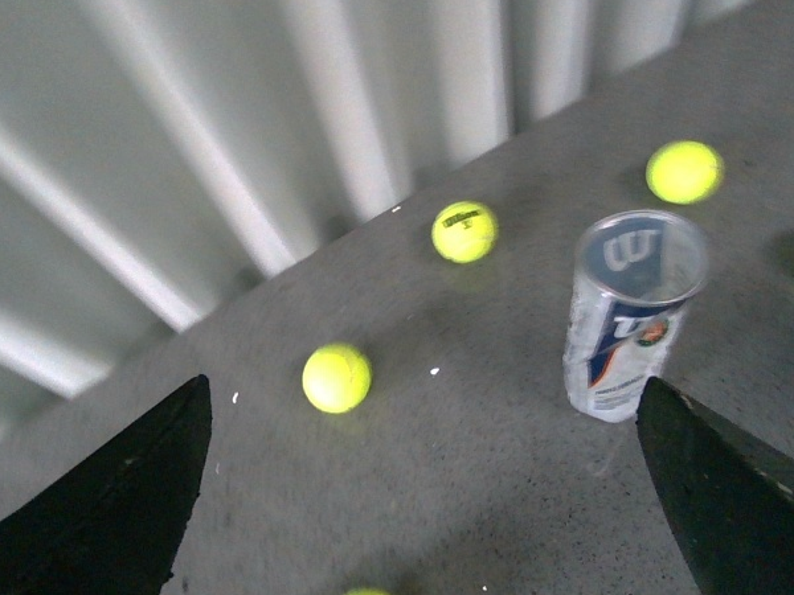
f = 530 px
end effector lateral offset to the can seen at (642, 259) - Right: 17.2 centimetres.
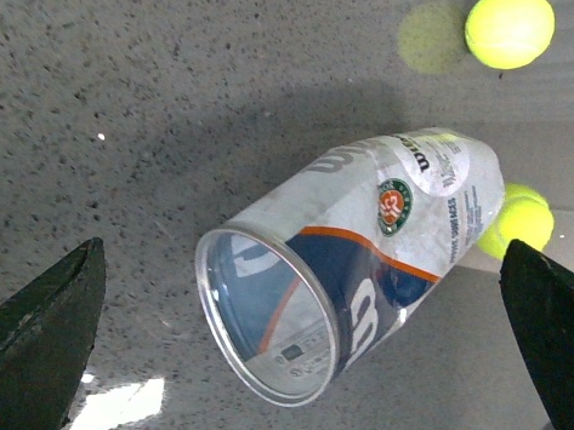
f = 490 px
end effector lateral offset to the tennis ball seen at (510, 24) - Right: 19.4 centimetres.
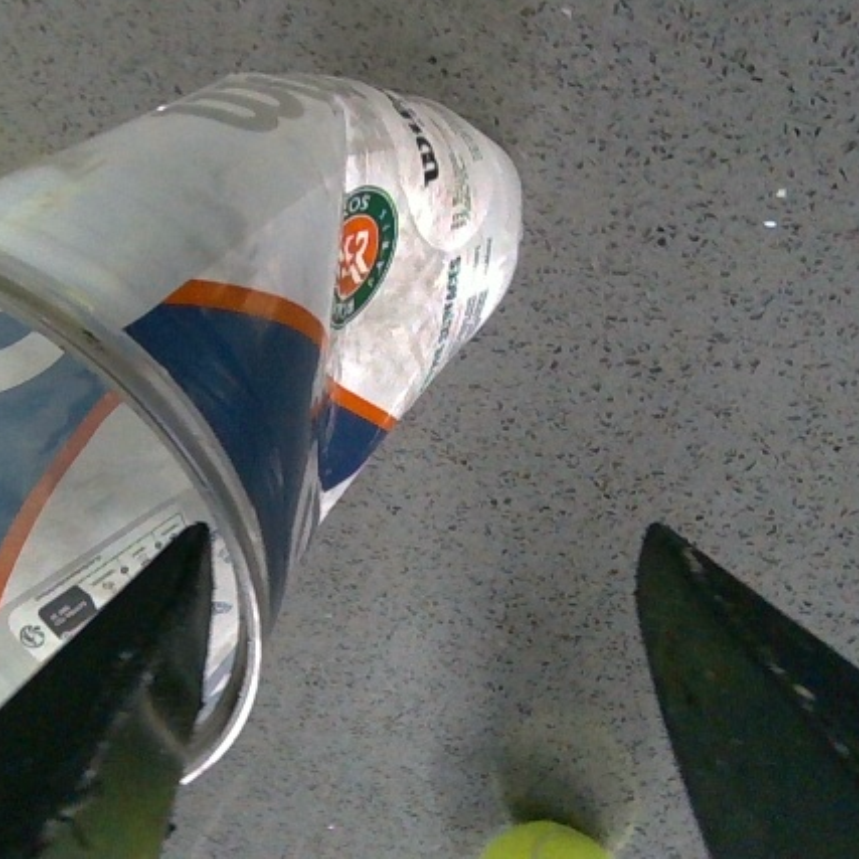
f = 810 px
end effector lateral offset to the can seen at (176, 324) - Left: 2.8 centimetres.
